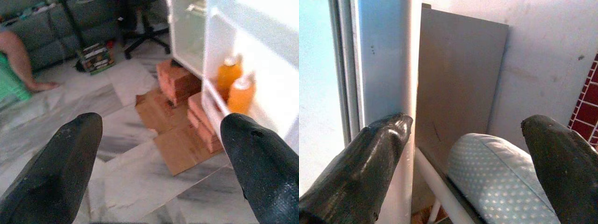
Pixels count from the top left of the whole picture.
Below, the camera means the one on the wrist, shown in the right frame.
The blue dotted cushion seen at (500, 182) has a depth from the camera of 23 centimetres.
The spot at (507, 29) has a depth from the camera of 67 centimetres.
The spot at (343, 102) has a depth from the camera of 11 centimetres.
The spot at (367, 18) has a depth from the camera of 8 centimetres.
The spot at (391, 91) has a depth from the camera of 10 centimetres.
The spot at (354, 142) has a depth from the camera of 7 centimetres.
